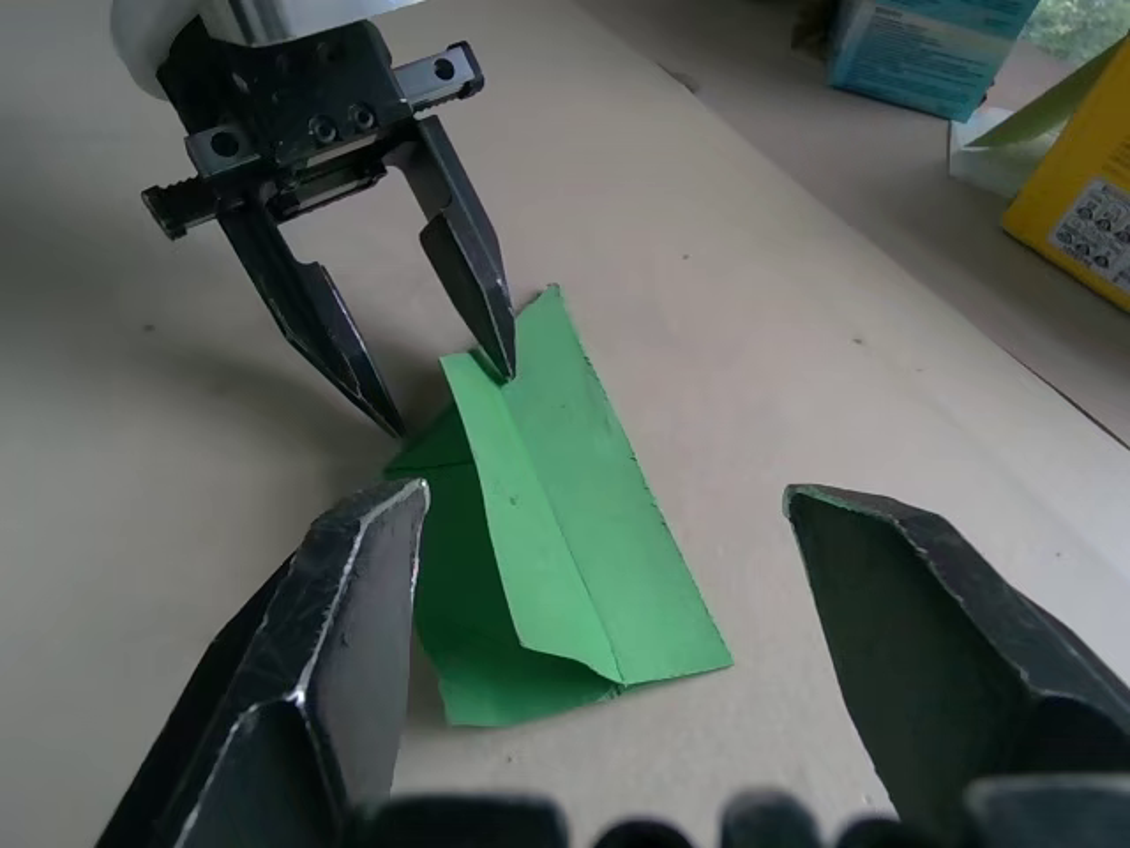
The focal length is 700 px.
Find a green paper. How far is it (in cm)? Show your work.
Pixel: (558, 601)
Edge pixels: (452, 393), (595, 701)
Size in pixels = √((595 - 452)² + (701 - 393)²) = 340 px
Actual size ≈ 8.3 cm
Depth = focal length × actual size / size in pixels = 700 × 8.3 / 340 = 17.1 cm
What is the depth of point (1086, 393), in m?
0.24
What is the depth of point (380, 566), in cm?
8.0
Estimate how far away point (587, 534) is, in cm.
18.6
